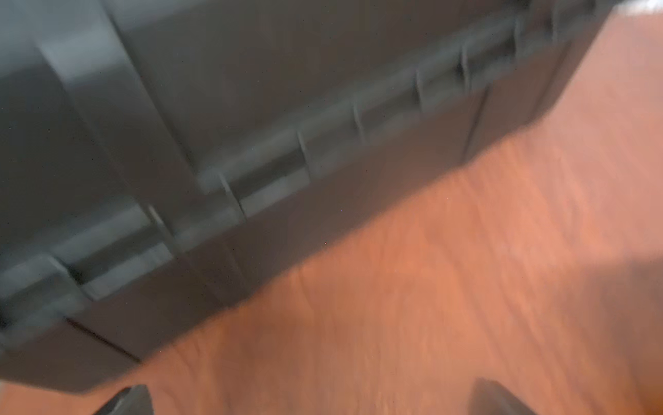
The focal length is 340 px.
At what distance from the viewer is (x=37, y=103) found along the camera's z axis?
8.1cm

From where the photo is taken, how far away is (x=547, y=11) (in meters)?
0.17

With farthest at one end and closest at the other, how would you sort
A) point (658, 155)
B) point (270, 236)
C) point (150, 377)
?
point (658, 155)
point (150, 377)
point (270, 236)

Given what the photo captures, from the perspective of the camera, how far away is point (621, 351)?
19.1cm

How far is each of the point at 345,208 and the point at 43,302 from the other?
0.14 m

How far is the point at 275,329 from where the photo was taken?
0.21 m

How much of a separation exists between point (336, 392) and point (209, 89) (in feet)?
0.53

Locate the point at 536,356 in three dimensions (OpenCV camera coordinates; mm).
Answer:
(110, 75, 193)

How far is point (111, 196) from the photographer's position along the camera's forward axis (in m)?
0.11

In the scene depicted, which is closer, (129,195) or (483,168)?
(129,195)

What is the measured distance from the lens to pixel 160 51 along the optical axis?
0.09 meters

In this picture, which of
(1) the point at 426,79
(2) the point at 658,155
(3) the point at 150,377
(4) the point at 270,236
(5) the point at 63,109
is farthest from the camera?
(2) the point at 658,155

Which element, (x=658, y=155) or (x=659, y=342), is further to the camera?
(x=658, y=155)

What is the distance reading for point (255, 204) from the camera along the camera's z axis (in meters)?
0.13

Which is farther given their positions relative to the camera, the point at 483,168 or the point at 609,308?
the point at 483,168

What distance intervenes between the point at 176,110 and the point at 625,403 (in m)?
0.24

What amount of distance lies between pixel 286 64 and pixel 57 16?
6.3cm

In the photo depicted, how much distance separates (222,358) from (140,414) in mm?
124

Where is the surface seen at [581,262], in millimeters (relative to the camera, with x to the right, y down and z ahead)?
(155, 32, 222)

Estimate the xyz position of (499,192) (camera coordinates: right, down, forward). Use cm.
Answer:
(12.1, -1.1, 25.6)

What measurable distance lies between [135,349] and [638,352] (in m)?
0.27

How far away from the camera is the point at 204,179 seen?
119 mm

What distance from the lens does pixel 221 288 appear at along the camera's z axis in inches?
7.33
